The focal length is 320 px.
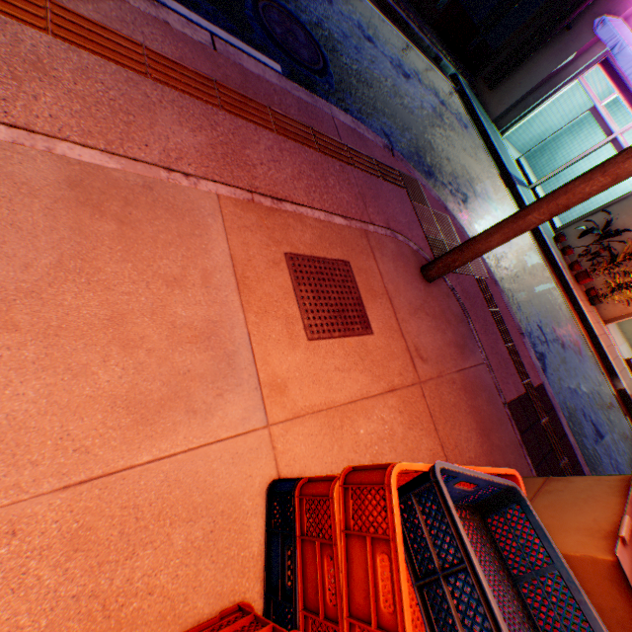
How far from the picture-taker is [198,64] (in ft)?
8.06

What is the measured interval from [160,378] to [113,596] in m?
0.76

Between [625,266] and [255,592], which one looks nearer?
[255,592]

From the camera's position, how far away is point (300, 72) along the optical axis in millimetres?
3990

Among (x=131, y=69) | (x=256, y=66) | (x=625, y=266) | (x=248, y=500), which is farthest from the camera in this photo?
(x=625, y=266)

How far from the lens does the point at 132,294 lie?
150 cm

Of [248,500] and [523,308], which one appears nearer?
[248,500]

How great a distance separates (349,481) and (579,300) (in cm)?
1049

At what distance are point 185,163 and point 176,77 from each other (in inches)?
30.5

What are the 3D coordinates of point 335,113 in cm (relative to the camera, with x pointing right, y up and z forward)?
(22, 235, 365)

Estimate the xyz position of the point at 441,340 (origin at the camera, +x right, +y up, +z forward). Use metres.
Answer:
(1.26, -0.24, 3.16)

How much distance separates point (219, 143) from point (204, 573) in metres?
2.48

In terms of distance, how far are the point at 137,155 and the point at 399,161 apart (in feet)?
11.6

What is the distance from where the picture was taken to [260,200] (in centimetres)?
229

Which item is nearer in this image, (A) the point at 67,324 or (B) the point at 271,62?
(A) the point at 67,324

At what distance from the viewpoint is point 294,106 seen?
10.3ft

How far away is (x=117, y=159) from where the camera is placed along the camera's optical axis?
5.62 feet

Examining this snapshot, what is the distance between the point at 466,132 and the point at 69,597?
1148cm

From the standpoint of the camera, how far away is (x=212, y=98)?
2402mm

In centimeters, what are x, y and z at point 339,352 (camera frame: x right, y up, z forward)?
(16, -25, 220)

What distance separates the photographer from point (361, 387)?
2.20 m

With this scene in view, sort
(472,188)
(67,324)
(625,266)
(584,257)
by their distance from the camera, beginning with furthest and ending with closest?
1. (584,257)
2. (625,266)
3. (472,188)
4. (67,324)

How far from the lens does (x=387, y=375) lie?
2.42 meters
